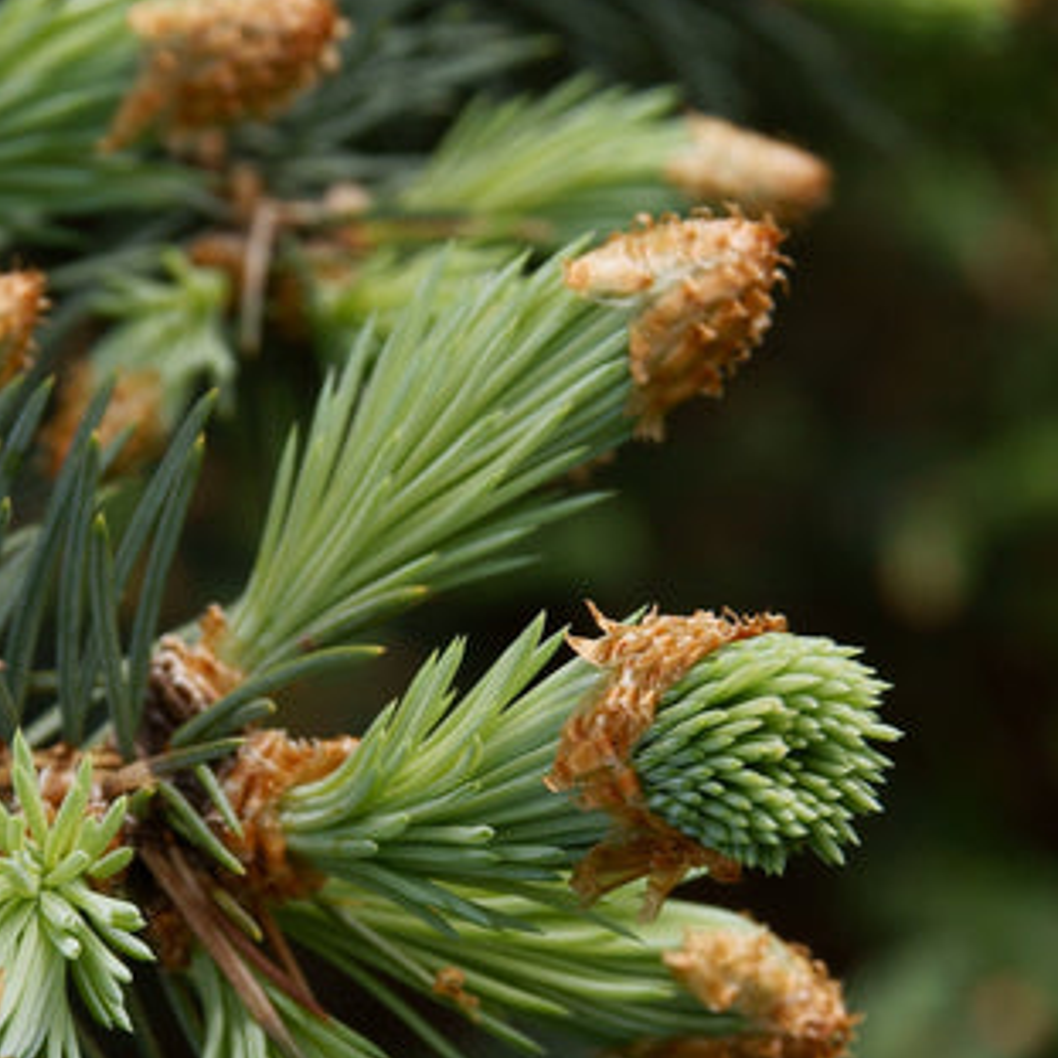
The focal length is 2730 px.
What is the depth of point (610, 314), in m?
0.137
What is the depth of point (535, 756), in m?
0.131
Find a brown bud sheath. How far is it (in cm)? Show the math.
Location: (624, 729)
Edge pixels: (610, 889), (661, 614)
Apparent span = sqrt((661 - 610)^2 + (889 - 614)^2) = 280 px
True span: about 1.3 cm
Distance from the camera = focal length * true span / apparent span = 2730 * 1.3 / 280 = 12.7 cm
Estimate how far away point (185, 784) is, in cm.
14.1
